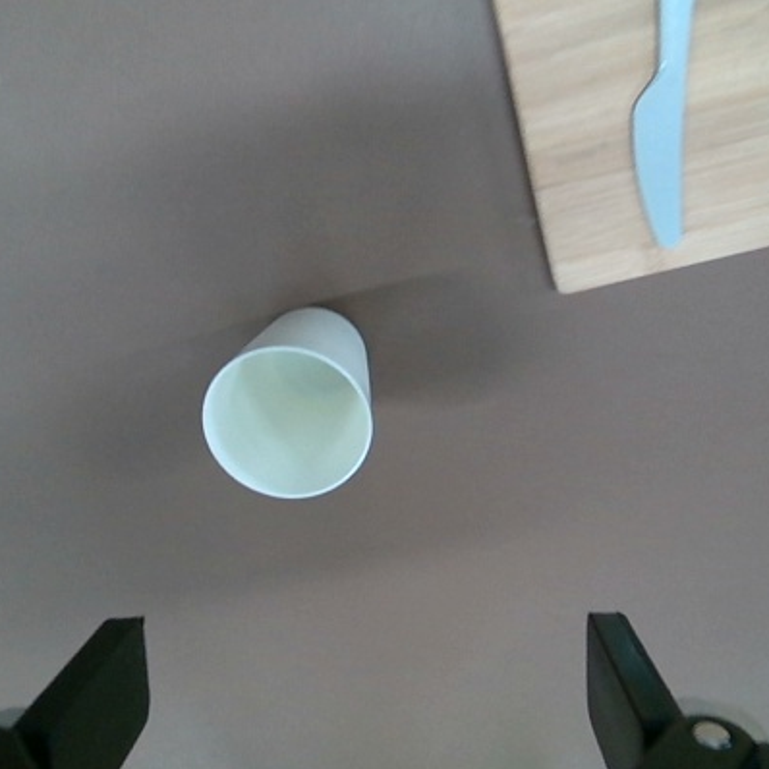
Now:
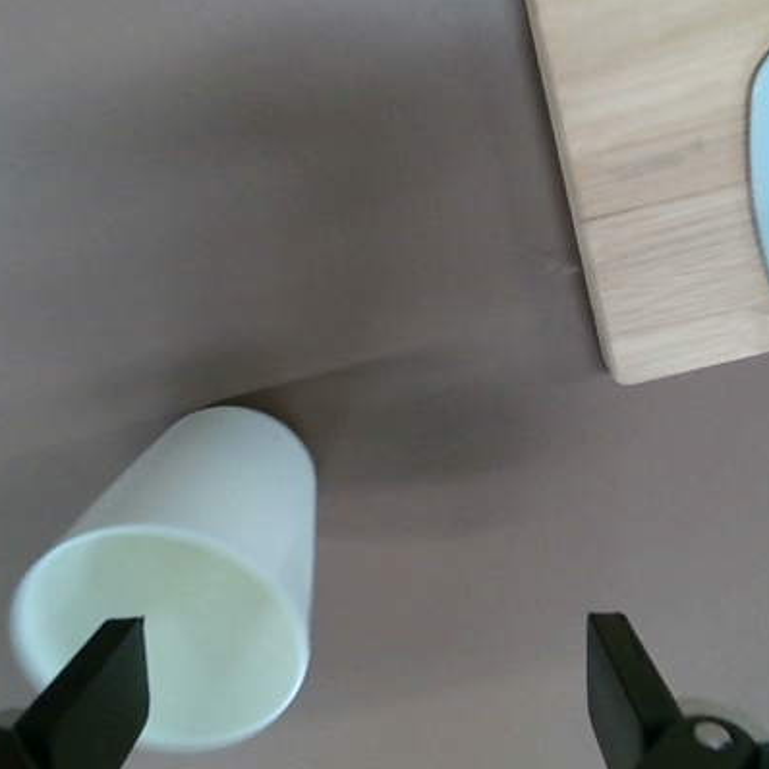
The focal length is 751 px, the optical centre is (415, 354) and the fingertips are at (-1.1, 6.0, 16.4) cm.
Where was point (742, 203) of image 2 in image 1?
[631, 180]
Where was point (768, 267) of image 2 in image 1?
[648, 219]
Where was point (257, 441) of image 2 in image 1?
[332, 325]
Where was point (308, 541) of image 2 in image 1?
[366, 383]
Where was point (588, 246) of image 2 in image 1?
[541, 204]
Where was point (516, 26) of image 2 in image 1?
[499, 74]
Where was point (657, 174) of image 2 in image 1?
[581, 162]
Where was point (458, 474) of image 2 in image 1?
[461, 357]
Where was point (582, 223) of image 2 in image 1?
[537, 190]
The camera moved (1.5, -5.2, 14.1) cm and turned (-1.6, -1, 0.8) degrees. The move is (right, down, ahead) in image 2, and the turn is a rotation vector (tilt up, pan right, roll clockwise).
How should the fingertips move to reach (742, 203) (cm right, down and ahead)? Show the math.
Same point in image 1: (631, 180)
Lens distortion: small
Corrected for the turn = (631, 180) rotated by (1.6, 1, -0.8) degrees = (644, 154)
Disparity in x = 644 - 742 = -98 px
Pixels from centre = 644 - 415 = 229 px
Depth = (focal length · move right - pixels from centre · move ahead) / disparity = (751 · 1.5 - 229 · 14.1) / (-98) = (1126.5 - 3228.9) / (-98) = -2102.4 / (-98) = 21.5 cm
Right of the camera = (x - centre x) · depth / focal length = (742 - 415) · 21.5 / 751 = 9.4 cm
Down from the camera = (y - centre y) · depth / focal length = (203 - 354) · 21.5 / 751 = -4.3 cm
From the fingertips = (right, down, depth) - fingertips = (9.4, -4.3, 21.5) - (-1.1, 6.0, 16.4) = (10.5, -10.3, 5.1) cm
Between the fingers? no
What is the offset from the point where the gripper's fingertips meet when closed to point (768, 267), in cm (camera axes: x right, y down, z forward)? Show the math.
Same point in image 1: (648, 219)
Lens distortion: small
Corrected for the turn = (648, 219) rotated by (1.6, 1, -0.8) degrees = (662, 193)
Disparity in x = 662 - 768 = -106 px
Pixels from centre = 662 - 415 = 247 px
Depth = (focal length · move right - pixels from centre · move ahead) / disparity = (751 · 1.5 - 247 · 14.1) / (-106) = (1126.5 - 3482.7) / (-106) = -2356.2 / (-106) = 22.2 cm
Right of the camera = (x - centre x) · depth / focal length = (768 - 415) · 22.2 / 751 = 10.4 cm
Down from the camera = (y - centre y) · depth / focal length = (267 - 354) · 22.2 / 751 = -2.6 cm
From the fingertips = (right, down, depth) - fingertips = (10.4, -2.6, 22.2) - (-1.1, 6.0, 16.4) = (11.5, -8.6, 5.8) cm
Between the fingers? no
